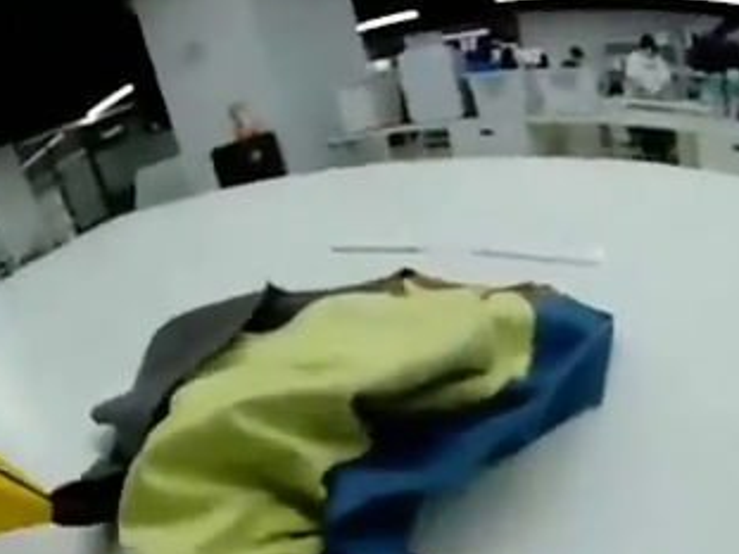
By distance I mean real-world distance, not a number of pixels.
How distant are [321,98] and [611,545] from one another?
10.690 ft

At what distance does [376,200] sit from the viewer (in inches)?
31.04

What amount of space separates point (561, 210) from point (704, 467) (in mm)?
444

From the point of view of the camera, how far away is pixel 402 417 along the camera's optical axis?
201 mm

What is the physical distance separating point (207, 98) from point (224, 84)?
174 mm

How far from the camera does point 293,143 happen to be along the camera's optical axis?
116.18 inches

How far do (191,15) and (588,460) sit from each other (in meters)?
3.47

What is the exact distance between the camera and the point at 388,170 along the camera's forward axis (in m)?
1.12

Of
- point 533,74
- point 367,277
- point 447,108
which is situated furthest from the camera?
point 447,108

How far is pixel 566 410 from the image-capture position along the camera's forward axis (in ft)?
0.74

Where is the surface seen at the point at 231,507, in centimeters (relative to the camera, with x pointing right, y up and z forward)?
(-4.8, -7.8, 15.6)

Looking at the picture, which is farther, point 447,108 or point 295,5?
point 295,5

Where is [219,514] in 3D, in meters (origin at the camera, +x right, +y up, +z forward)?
(-0.051, -0.080, 0.152)

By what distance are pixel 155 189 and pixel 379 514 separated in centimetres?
198.4

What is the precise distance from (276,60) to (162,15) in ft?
3.22

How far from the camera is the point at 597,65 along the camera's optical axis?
5100mm

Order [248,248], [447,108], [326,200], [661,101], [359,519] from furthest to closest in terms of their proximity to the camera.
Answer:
[661,101] > [447,108] > [326,200] > [248,248] > [359,519]

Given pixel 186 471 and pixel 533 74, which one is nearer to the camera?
pixel 186 471

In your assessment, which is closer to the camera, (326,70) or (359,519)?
(359,519)

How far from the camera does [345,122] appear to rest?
9.125ft

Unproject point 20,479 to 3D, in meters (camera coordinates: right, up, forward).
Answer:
(-0.146, -0.074, 0.160)

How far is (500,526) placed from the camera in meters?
0.17

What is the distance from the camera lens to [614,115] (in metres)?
2.10
